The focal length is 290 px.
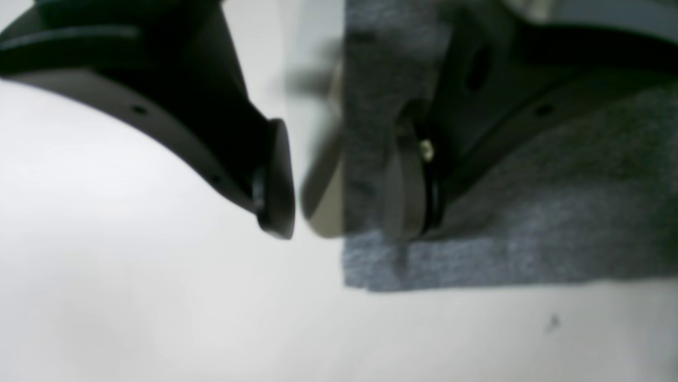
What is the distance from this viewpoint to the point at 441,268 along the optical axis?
0.131 m

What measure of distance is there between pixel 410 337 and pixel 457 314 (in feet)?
0.080

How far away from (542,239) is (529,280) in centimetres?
1.9

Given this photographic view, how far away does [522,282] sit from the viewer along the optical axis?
0.133 m

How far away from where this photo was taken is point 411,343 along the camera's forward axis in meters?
0.135

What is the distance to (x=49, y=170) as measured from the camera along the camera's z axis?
12.7 cm

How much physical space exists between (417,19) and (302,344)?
0.150m

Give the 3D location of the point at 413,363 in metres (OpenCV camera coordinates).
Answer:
(0.035, 0.081, 0.136)

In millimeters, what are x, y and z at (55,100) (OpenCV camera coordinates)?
(-124, -40, 127)

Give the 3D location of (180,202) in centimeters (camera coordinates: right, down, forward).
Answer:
(-7.0, 0.5, 12.8)

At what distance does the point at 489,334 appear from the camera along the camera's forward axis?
0.136 meters

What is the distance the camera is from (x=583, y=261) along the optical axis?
0.438 feet

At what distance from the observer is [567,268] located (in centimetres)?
13.3

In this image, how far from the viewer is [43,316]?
0.126 meters

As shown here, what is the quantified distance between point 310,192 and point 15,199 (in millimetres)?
131

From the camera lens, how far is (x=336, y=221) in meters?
0.131

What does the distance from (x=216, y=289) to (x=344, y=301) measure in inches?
2.26

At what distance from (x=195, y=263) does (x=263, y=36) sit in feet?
0.343
